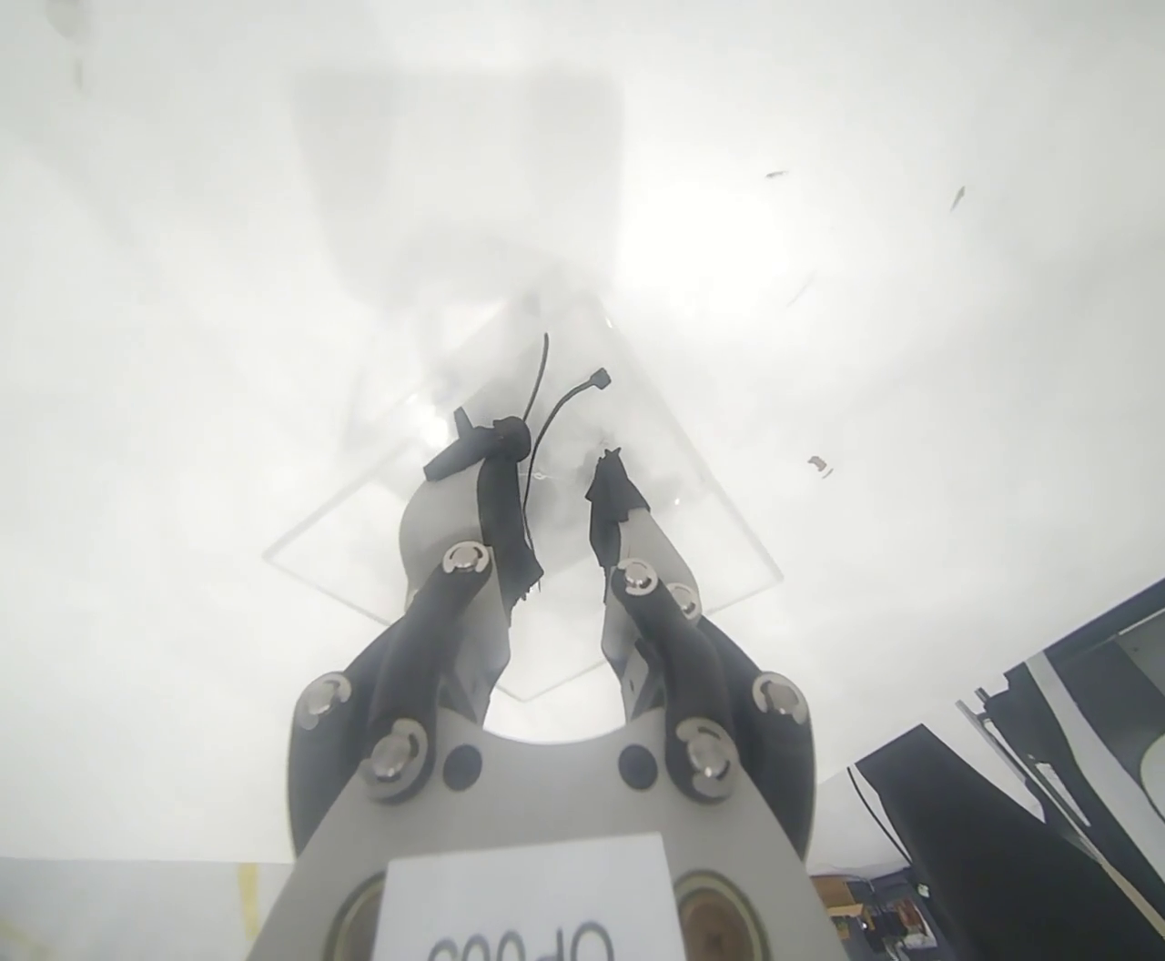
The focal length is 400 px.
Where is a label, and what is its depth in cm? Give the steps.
Location: (601, 899)
Edges: (383, 897), (673, 897)
Size in pixels = 673 - 383 = 290 px
Physical size ≈ 3.4 cm
Distance from the camera = focal length × physical size / size in pixels = 400 × 3.4 / 290 = 4.7 cm
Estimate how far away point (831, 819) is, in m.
2.52
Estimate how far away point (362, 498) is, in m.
0.14
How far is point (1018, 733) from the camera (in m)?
0.77
